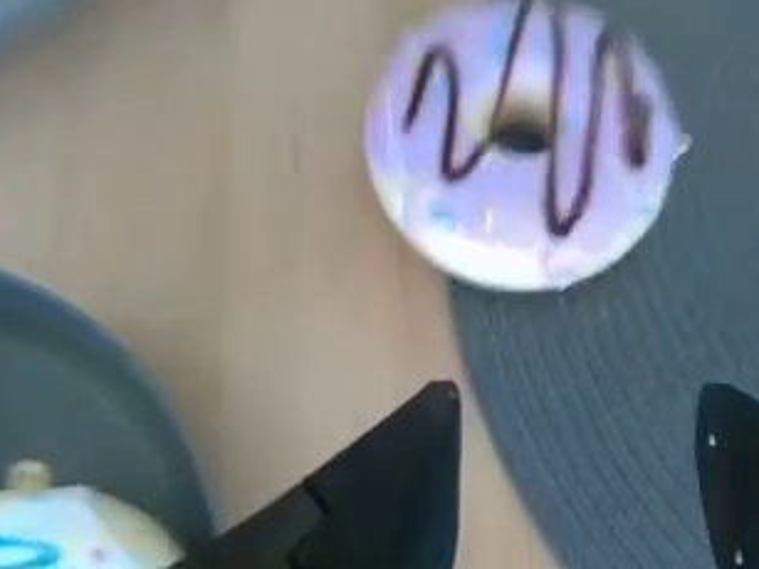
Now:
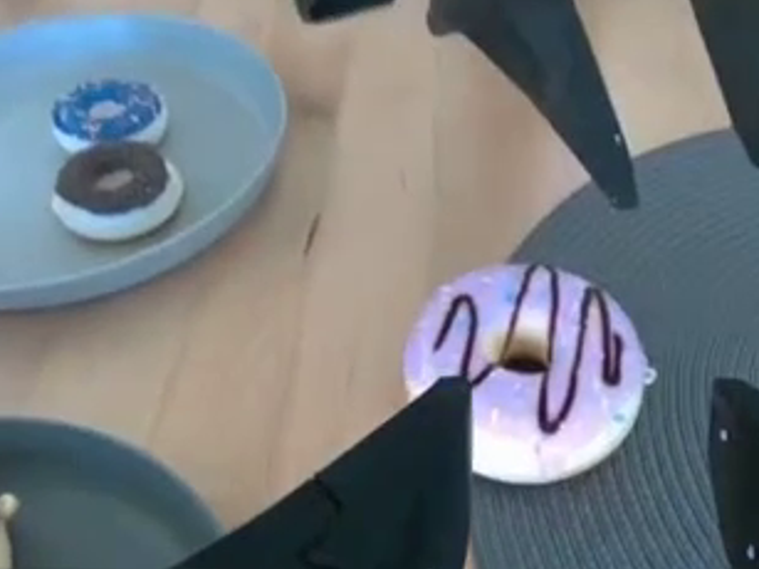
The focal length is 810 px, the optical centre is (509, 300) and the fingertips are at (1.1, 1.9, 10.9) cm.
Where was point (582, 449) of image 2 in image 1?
[600, 253]
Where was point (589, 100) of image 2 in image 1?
out of view
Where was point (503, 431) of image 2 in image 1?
[500, 237]
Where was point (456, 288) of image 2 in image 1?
[426, 35]
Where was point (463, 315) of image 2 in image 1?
[439, 78]
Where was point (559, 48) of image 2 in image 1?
out of view
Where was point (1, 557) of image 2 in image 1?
out of view
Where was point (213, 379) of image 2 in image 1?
[121, 172]
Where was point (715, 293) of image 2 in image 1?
[757, 22]
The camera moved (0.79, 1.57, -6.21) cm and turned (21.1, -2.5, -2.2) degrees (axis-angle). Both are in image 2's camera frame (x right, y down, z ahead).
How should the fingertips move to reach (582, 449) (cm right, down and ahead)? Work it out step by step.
Match in image 1: (600, 253)
Lens distortion: small
Without the rotation = (600, 253) rotated by (-21.1, 2.5, 2.2) degrees = (638, 565)
Parallax in y = 565 - 449 = 116 px
Pixels from centre = 565 - 300 = 265 px
Depth = (focal length * move down - pixels from centre * move ahead) / parallax = (810 * 1.57 - 265 * (-6.21)) / 116 = (1271.7 - (-1645.65)) / 116 = 2917.35 / 116 = 25.1 cm
Right of the camera = (x - centre x) * depth / focal length = (582 - 509) * 25.1 / 810 = 2.3 cm
Down from the camera = (y - centre y) * depth / focal length = (449 - 300) * 25.1 / 810 = 4.6 cm
From the fingertips = (right, down, depth) - fingertips = (2.3, 4.6, 25.1) - (1.1, 1.9, 10.9) = (1.2, 2.7, 14.2) cm
If I closed now, would that point be between the fingertips? no
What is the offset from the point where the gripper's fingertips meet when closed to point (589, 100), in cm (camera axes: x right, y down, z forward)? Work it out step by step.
Match in image 1: out of view, so can't triangulate
Depth by eye ≈ 21.3 cm
Right of the camera = (x - centre x) * depth / focal length = (589 - 509) * 21.3 / 810 = 2.1 cm
Down from the camera = (y - centre y) * depth / focal length = (100 - 300) * 21.3 / 810 = -5.3 cm
From the fingertips = (right, down, depth) - fingertips = (2.1, -5.3, 21.3) - (1.1, 1.9, 10.9) = (1.0, -7.2, 10.4) cm
If I closed now, would that point be between the fingertips? no
